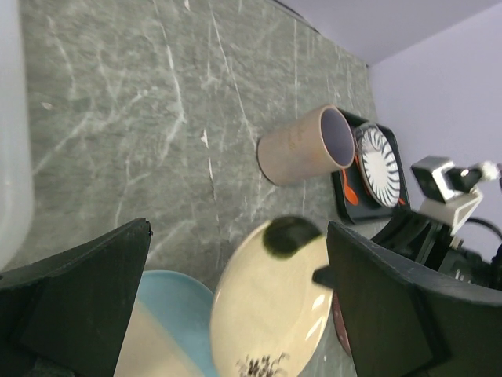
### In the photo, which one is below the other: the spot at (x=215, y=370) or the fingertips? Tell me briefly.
In the photo, the spot at (x=215, y=370) is below the fingertips.

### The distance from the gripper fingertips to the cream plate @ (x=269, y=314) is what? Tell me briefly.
15.3cm.

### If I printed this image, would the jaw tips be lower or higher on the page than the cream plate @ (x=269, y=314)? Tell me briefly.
In the image, the jaw tips appear higher than the cream plate @ (x=269, y=314).

